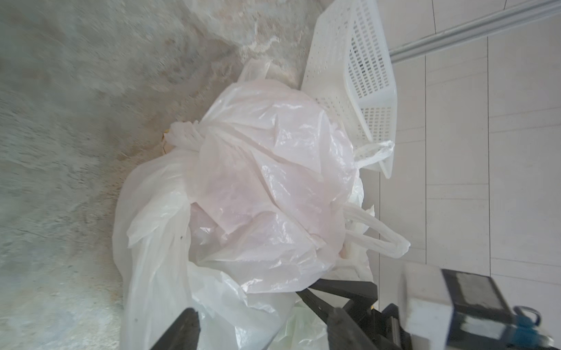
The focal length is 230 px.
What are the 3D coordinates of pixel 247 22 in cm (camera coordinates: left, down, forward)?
(4.8, -20.1, 33.0)

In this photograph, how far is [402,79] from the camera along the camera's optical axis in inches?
29.39

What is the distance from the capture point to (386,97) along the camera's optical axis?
0.668 m

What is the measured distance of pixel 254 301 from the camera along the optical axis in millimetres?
160

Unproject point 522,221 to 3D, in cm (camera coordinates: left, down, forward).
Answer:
(-57.7, 10.6, 58.4)

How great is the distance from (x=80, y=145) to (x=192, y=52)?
147 millimetres

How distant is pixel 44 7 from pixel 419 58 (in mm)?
838

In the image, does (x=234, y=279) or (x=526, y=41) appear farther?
(x=526, y=41)

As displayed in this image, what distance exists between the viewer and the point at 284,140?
6.87 inches

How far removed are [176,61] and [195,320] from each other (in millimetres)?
239

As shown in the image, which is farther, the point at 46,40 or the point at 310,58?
the point at 310,58

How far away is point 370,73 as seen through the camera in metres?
0.619

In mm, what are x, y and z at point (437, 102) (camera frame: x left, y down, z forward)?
(-444, -192, 692)

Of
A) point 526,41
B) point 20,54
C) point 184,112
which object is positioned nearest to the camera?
point 20,54

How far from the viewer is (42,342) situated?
148mm

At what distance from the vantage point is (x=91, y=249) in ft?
0.571

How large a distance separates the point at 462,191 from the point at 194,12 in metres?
0.736

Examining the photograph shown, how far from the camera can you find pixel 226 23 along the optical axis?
29.7cm

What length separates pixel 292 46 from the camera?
0.422m

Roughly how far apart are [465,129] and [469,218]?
0.735 ft

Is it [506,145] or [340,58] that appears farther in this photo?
[506,145]

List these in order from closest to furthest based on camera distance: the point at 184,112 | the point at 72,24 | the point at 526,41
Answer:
the point at 72,24 < the point at 184,112 < the point at 526,41

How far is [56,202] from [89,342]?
0.353 ft
